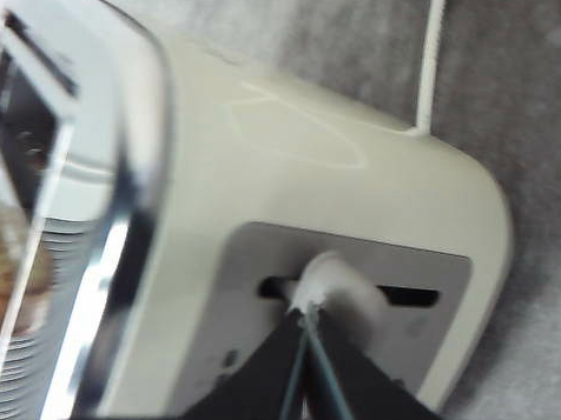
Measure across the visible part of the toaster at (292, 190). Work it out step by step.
Actual size: about 19.9 cm
Opposite edges: (1, 208), (491, 178)
Apparent size = sqrt((491 - 1)^2 + (208 - 178)^2) = 491 px
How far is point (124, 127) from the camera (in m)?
0.128
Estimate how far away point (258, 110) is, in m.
0.146
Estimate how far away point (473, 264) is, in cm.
20.3
